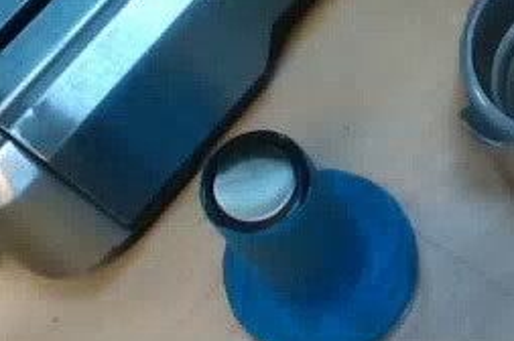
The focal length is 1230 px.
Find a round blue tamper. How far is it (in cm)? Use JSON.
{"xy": [319, 264], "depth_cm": 28.7}
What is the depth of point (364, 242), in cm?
31.0
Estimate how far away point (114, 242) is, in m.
0.320
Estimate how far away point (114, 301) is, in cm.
33.5
